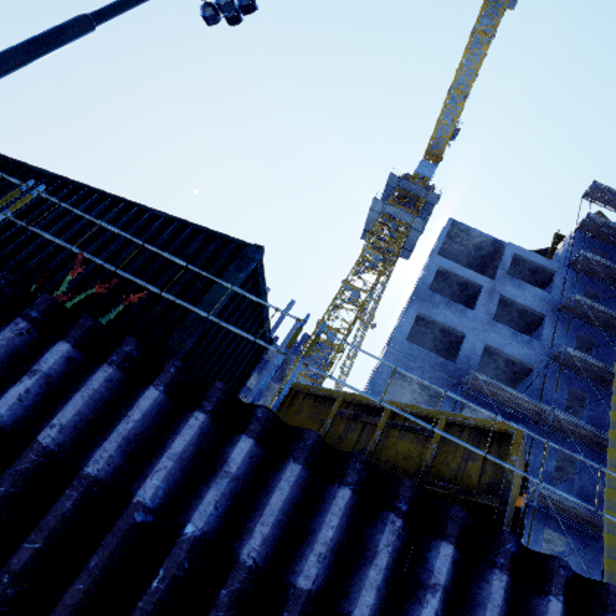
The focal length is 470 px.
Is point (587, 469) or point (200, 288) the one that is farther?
point (587, 469)

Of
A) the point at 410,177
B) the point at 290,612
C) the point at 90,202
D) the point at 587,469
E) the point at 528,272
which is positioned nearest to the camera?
the point at 290,612

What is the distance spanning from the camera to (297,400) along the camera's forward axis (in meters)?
7.37

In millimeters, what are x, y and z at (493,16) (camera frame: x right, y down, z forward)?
(16547, -25598, 42034)

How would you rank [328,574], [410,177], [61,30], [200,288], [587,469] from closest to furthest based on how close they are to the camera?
1. [328,574]
2. [200,288]
3. [61,30]
4. [587,469]
5. [410,177]

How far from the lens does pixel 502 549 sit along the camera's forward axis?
3.97 m

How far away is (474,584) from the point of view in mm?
3873

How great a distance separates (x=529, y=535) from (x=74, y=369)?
19013 mm

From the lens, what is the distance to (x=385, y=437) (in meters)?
6.32

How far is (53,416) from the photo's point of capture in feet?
14.0

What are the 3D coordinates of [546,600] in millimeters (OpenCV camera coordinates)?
(2040, 2506, 3786)

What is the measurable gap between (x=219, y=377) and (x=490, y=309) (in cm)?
2272

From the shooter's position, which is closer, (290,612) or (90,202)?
(290,612)

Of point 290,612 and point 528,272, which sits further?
point 528,272

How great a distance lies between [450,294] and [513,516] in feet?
84.5

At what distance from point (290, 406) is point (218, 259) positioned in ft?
8.20

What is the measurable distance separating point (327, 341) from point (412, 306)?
483 inches

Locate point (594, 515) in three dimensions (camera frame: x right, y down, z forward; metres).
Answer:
(12.01, 8.70, 18.57)

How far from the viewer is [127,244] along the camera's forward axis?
23.4ft

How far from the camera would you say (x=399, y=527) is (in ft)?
13.1

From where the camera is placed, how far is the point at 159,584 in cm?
355

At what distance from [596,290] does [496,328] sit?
8.42 m

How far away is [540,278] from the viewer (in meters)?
30.8
